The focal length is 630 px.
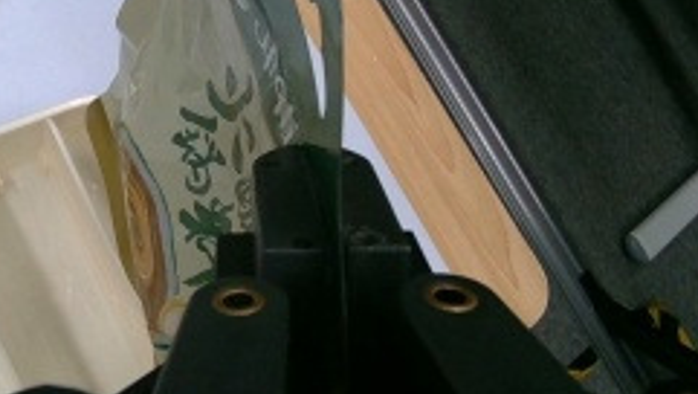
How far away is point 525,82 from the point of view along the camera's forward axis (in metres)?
1.423

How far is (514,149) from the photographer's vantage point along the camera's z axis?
1366 mm

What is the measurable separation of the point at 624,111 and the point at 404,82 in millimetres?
1288

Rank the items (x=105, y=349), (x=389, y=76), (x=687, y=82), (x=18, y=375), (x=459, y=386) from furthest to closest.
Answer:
(x=687, y=82), (x=389, y=76), (x=105, y=349), (x=18, y=375), (x=459, y=386)

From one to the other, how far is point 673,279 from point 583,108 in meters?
0.418

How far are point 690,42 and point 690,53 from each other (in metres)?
0.037

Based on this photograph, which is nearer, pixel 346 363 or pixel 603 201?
pixel 346 363

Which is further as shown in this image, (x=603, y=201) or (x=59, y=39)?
(x=603, y=201)

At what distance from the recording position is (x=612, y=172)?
4.884 ft

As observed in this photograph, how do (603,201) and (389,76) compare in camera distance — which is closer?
(389,76)

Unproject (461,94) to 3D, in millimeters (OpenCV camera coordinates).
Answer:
(226, -213, 1331)

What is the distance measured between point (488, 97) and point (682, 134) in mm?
574

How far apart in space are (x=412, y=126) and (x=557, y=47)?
1.205 metres

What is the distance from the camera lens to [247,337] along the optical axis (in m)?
0.064

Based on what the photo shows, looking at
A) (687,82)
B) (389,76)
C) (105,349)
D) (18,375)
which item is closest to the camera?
(18,375)

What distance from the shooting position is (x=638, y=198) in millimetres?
1509

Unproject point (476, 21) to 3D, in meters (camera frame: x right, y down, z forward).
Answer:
(0.270, -0.381, 1.393)

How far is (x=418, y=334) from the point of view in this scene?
2.69 inches

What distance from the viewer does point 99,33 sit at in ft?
0.992

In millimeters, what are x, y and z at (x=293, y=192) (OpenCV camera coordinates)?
(-8, -1, 92)

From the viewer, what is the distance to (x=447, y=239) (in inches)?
15.79

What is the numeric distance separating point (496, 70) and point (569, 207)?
32.3 cm

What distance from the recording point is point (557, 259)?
1352 millimetres
